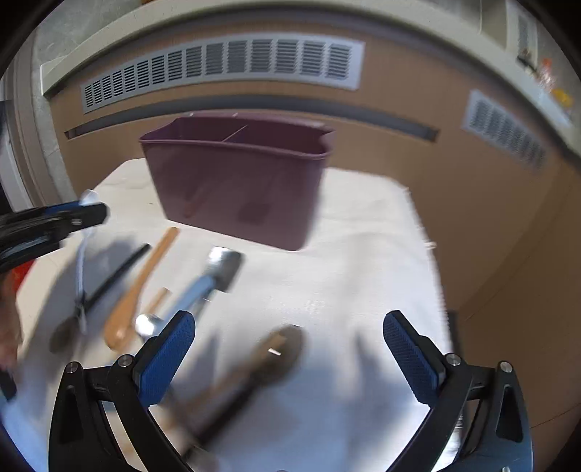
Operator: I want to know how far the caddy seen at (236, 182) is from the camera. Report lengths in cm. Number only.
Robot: 17.6
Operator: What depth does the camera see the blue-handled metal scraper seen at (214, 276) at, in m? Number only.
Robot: 0.194
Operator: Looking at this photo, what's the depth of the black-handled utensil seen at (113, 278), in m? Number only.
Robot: 0.177
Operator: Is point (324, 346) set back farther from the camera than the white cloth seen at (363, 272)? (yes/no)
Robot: No.
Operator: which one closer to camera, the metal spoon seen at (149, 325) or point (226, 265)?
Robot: metal spoon seen at (149, 325)
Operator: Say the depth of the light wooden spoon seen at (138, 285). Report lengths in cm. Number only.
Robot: 17.5
